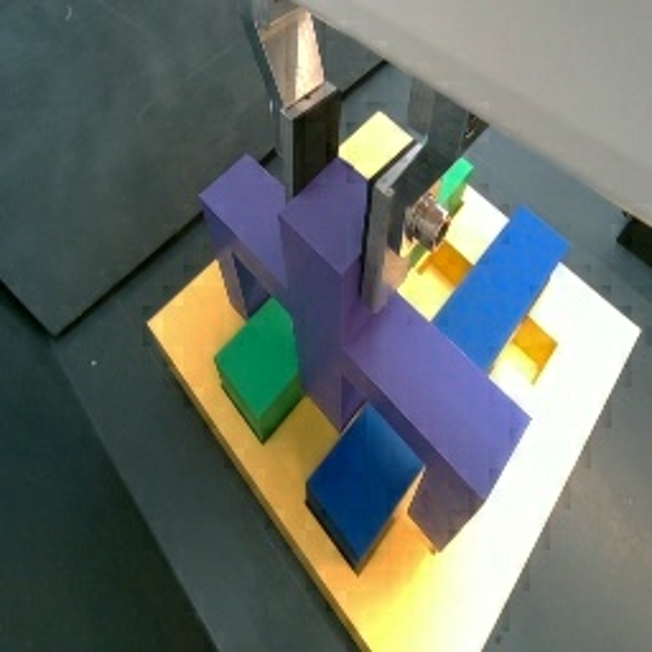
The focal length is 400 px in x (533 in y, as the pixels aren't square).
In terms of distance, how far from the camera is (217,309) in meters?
0.260

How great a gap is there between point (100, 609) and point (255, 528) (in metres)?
0.097

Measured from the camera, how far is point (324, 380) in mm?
187

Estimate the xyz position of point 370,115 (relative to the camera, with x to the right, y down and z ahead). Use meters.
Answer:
(0.055, -0.169, 0.421)

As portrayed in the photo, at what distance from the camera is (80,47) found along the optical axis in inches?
11.50

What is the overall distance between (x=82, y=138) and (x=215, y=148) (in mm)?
103

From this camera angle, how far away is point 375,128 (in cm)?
33.1

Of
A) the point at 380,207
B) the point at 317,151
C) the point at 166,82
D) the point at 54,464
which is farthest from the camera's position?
the point at 166,82

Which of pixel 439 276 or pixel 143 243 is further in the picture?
pixel 143 243

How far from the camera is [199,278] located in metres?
0.269

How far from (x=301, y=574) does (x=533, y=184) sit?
341mm

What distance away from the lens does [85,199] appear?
1.000 feet

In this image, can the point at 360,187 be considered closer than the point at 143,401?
Yes

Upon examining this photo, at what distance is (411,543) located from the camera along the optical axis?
0.207 m

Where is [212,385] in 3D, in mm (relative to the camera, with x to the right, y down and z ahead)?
(-63, 26, 240)

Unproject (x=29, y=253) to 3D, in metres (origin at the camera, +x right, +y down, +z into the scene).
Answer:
(-0.212, -0.042, 0.290)

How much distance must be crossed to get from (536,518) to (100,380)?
0.297 metres

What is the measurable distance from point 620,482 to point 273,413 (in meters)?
0.246

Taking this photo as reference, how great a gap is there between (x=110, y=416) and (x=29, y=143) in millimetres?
157

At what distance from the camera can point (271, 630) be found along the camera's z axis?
236 millimetres

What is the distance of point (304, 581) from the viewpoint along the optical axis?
24.6cm

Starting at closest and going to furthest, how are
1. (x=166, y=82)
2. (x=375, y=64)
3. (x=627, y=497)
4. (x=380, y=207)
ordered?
(x=380, y=207) < (x=627, y=497) < (x=166, y=82) < (x=375, y=64)

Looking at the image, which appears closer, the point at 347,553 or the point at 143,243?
the point at 347,553
